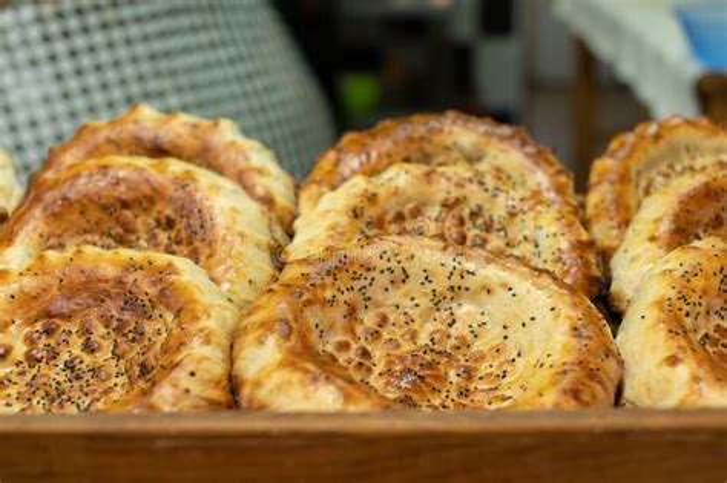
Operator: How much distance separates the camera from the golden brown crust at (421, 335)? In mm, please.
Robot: Around 940 mm
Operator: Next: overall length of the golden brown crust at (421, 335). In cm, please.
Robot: Around 23.0 cm
